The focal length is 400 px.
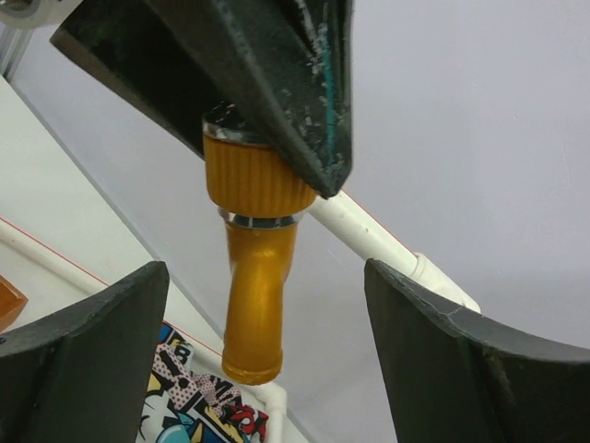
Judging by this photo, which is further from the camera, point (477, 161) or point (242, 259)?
point (477, 161)

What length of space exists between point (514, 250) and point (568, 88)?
0.20 m

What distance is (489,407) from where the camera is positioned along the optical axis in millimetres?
68

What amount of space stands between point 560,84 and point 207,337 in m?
0.59

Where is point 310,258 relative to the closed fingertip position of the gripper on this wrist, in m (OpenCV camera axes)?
(0.034, 0.040, 0.466)

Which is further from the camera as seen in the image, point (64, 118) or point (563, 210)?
point (64, 118)

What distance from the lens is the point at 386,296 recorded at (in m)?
0.12

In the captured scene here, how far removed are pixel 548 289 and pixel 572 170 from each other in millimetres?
151

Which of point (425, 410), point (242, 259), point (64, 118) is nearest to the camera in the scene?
point (425, 410)

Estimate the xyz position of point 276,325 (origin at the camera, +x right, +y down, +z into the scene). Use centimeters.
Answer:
(-0.6, 3.3, 12.8)

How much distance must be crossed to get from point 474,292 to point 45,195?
2.118 ft

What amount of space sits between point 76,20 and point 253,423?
0.53 metres

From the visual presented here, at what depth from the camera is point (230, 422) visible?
1.628ft

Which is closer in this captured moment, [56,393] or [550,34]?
[56,393]

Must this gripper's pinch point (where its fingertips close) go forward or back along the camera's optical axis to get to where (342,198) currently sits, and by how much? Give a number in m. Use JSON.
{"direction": "forward", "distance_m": 0.100}

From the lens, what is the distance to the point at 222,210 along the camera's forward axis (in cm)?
12.4

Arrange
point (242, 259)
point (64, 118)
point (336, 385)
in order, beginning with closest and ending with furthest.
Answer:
point (242, 259) → point (336, 385) → point (64, 118)

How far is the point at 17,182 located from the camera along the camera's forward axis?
1.880 feet

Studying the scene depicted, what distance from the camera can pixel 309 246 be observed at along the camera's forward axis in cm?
61.2

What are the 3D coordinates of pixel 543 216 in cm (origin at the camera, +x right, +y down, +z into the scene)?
(30.6, -0.6, 51.1)

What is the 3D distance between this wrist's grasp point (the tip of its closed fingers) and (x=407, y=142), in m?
0.44

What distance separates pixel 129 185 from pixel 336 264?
38.8cm

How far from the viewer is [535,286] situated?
52.9cm

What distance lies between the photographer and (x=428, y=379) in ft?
0.30

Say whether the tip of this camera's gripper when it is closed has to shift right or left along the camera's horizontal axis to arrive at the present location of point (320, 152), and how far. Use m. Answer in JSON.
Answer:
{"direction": "right", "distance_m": 0.018}

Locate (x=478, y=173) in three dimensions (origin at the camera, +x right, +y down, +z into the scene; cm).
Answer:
(23.4, -6.1, 52.4)

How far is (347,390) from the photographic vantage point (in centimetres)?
63.8
